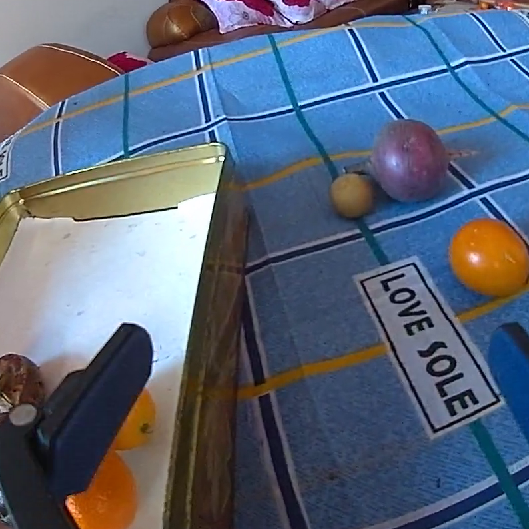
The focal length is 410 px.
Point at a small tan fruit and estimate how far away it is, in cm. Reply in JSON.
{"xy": [352, 196], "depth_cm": 23.9}
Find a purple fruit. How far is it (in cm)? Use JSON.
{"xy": [409, 170], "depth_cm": 22.7}
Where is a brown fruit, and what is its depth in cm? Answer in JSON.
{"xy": [14, 386], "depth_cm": 14.5}
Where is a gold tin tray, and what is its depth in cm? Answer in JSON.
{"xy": [204, 289], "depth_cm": 15.4}
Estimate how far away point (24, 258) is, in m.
0.24
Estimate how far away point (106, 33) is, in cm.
212.6
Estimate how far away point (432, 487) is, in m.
0.12
